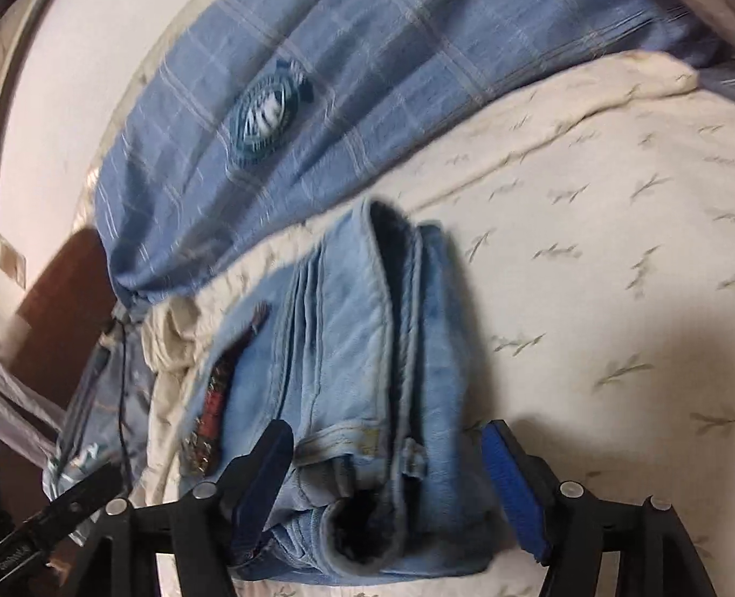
(1) Taking 190 cm as the threshold, is the point at (109, 293) beyond it from the camera? True or false?
Solution: False.
(2) How far apart, point to point, are the point at (331, 198) and the point at (109, 293)?
Solution: Estimated: 94.4 cm.
(3) Find the distance between the point at (252, 370) and the camera.
Solution: It's about 18.4 cm away.
